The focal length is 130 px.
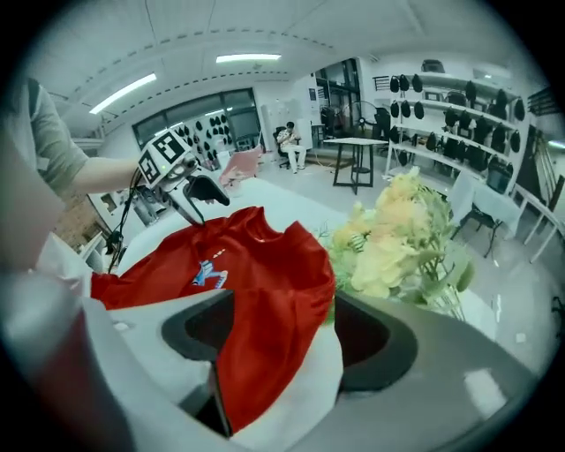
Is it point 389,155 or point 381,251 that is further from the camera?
point 389,155

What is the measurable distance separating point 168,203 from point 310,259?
0.30 meters

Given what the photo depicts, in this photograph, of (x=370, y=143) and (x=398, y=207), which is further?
(x=370, y=143)

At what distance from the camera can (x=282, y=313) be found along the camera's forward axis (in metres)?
0.11

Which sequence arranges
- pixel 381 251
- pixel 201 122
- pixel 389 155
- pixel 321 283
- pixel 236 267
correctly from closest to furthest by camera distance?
pixel 381 251 → pixel 321 283 → pixel 236 267 → pixel 389 155 → pixel 201 122

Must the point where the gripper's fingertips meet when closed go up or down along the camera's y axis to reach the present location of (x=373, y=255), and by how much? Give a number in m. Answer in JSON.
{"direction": "up", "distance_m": 0.027}

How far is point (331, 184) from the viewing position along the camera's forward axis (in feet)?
7.22

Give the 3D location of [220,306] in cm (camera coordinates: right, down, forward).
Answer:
(-3.9, 5.1, 7.3)

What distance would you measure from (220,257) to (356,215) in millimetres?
244

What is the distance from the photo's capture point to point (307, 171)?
294.4 centimetres

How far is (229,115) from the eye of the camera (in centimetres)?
310.2

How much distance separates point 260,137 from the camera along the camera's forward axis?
382.2 cm

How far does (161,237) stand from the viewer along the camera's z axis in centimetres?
34.5

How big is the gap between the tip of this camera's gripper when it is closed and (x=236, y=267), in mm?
113

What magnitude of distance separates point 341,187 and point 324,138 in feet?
12.28

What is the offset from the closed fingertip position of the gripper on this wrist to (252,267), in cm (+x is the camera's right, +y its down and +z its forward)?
(-3.6, 0.8, 8.5)

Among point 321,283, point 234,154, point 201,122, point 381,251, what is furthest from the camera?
point 201,122

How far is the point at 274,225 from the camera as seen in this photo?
0.904 ft

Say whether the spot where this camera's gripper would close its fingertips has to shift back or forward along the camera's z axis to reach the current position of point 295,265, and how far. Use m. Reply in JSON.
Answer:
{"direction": "forward", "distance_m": 0.050}

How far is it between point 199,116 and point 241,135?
136.2cm

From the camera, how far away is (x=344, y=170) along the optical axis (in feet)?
8.61

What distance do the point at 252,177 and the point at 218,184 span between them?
30.1 centimetres

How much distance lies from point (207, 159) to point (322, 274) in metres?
4.48

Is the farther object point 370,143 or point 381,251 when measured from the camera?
point 370,143

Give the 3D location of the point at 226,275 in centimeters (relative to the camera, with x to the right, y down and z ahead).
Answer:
(-8.5, 7.5, 18.9)

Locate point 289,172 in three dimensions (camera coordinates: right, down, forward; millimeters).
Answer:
(177, -1321, 3123)

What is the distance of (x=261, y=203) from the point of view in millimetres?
365
